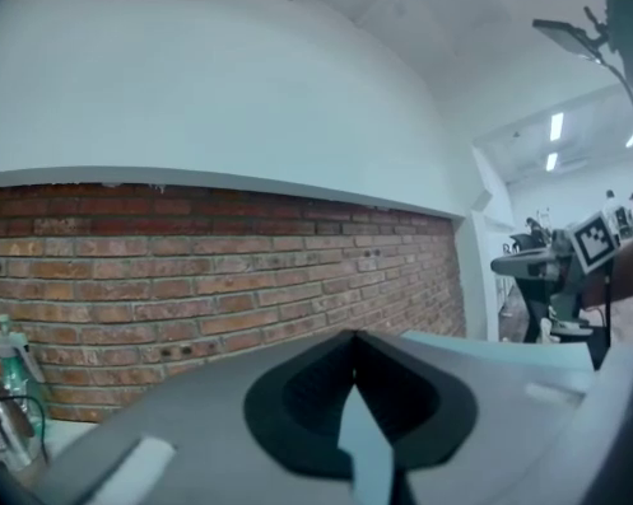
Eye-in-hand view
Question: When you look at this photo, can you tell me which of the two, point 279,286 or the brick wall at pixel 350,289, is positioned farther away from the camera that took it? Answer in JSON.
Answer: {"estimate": "brick wall at pixel 350,289"}

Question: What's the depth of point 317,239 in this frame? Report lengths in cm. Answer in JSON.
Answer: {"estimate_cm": 71.3}

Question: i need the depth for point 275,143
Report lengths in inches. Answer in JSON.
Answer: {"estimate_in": 20.6}

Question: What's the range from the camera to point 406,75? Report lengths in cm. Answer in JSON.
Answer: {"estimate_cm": 118.7}

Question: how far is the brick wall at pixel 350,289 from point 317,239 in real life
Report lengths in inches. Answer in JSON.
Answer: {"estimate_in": 9.4}

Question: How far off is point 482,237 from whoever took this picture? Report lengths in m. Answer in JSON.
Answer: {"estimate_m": 1.289}

